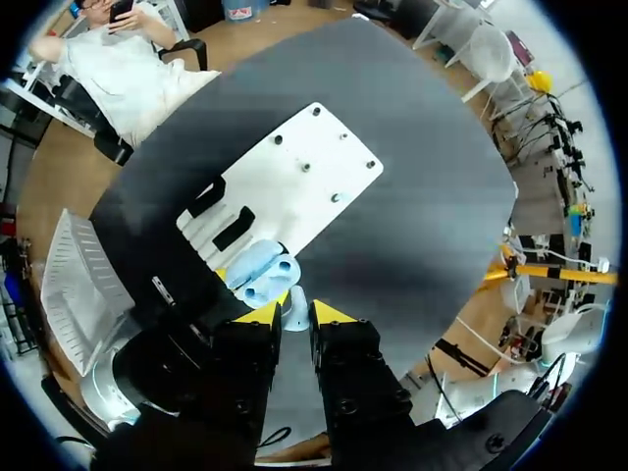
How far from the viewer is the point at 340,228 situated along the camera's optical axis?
0.298 meters

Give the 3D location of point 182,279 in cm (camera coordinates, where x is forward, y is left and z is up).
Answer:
(27.7, 18.7, -7.8)

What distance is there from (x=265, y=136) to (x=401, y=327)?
387 millimetres

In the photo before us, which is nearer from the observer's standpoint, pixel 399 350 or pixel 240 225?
pixel 240 225

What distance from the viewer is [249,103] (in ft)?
0.980

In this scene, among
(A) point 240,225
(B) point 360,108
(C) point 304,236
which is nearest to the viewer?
(A) point 240,225

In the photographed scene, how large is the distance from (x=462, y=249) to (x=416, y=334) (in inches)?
7.29

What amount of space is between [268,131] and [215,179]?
11.6 centimetres

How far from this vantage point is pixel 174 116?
289mm

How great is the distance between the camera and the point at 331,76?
31.3 centimetres

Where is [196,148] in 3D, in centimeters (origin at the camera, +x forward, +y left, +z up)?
(28.9, 17.2, 13.1)

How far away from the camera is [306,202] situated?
291 mm

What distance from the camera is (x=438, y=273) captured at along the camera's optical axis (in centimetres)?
31.0

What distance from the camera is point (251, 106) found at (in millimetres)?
299

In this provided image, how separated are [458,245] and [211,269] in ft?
1.423

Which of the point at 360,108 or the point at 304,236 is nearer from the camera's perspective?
the point at 304,236

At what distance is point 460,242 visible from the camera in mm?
318

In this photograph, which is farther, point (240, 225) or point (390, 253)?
point (390, 253)

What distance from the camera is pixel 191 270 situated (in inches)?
11.00

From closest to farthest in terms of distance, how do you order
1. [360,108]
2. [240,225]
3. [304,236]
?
1. [240,225]
2. [304,236]
3. [360,108]

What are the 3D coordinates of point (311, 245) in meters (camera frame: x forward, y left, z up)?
(0.294, -0.012, -0.024)

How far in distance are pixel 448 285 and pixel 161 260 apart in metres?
0.507

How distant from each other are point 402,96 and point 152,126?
74.2cm
